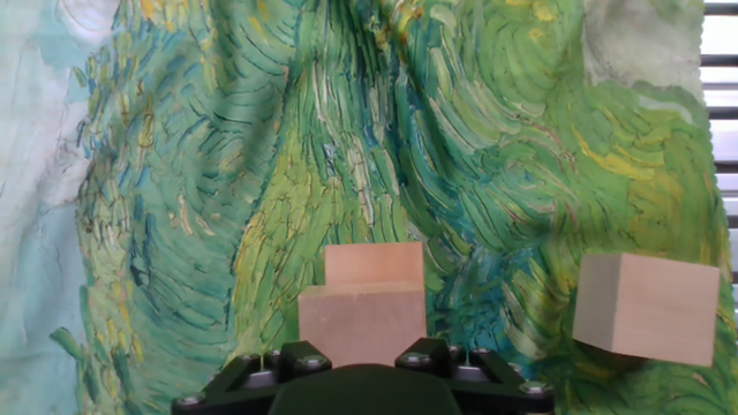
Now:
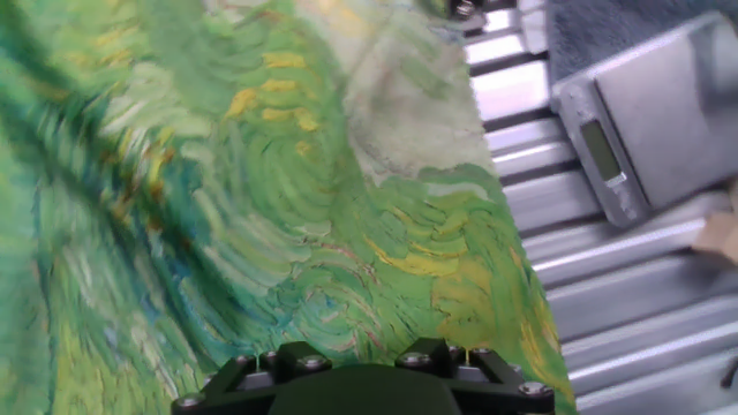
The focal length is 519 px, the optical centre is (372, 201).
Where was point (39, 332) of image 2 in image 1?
[269, 131]
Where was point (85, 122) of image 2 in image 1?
out of view
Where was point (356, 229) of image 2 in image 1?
[566, 118]
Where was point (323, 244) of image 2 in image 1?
[533, 124]
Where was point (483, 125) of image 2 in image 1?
[700, 57]
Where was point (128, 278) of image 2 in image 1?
[358, 105]
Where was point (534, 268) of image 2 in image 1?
[721, 197]
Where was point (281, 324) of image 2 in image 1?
[483, 181]
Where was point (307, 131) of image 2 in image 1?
[543, 21]
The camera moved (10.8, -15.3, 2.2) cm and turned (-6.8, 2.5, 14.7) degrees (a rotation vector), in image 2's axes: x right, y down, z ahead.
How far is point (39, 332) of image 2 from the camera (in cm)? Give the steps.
Same point in image 1: (269, 131)
Lens distortion: small
Without the rotation = (269, 131) rotated by (6.8, -2.5, -14.7) degrees = (220, 99)
Shift in y = 99 - 332 = -233 px
Pixels from centre = 99 - 201 = -102 px
Depth = (focal length * move down - pixels from centre * move ahead) / shift = (519 * (-15.3) - (-102) * 2.2) / (-233) = (-7940.7 - (-224.4)) / (-233) = -7716.3 / (-233) = 33.1 cm
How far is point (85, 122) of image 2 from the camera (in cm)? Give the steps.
Same point in image 1: out of view, so can't triangulate
Depth by eye ≈ 32.6 cm
